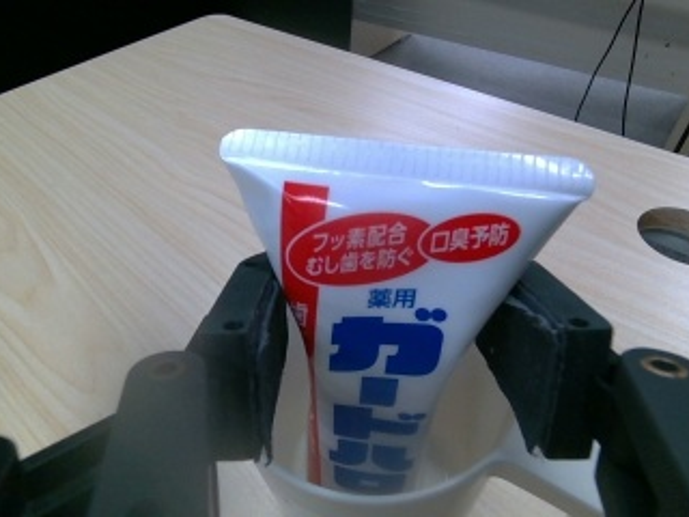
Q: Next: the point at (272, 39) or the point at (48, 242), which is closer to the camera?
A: Comparing how far the point at (272, 39) and the point at (48, 242) are from the camera, the nearer is the point at (48, 242).
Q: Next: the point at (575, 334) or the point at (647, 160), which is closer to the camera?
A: Comparing how far the point at (575, 334) and the point at (647, 160) are from the camera, the nearer is the point at (575, 334).
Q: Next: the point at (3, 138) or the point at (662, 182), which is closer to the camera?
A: Comparing how far the point at (3, 138) and the point at (662, 182) are from the camera, the nearer is the point at (662, 182).
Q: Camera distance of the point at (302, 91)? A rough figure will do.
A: The estimated depth of the point at (302, 91) from the camera is 17 in.
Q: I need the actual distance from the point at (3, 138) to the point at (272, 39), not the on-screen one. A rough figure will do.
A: distance from the point at (3, 138) to the point at (272, 39) is roughly 11 in
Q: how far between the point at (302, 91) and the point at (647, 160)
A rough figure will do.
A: The point at (302, 91) and the point at (647, 160) are 11 in apart.
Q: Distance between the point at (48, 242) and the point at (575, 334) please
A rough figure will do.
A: The segment joining the point at (48, 242) and the point at (575, 334) has a length of 13 in.
